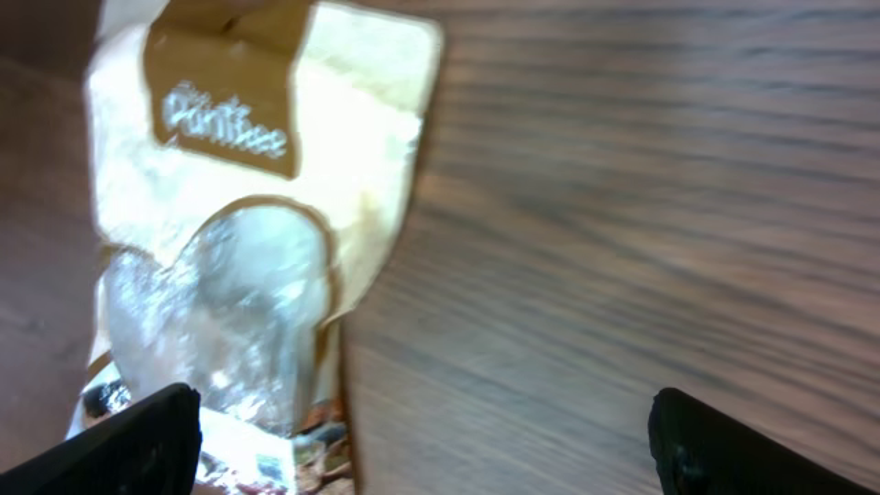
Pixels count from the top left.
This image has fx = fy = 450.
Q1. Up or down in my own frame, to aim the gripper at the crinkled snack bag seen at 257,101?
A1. up

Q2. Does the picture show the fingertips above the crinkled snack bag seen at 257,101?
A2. no

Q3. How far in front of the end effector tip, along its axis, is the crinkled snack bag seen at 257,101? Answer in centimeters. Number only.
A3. 9.2

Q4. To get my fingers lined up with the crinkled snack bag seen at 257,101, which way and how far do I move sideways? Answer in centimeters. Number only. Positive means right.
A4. -6.4

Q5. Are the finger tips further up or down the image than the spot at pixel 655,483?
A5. up

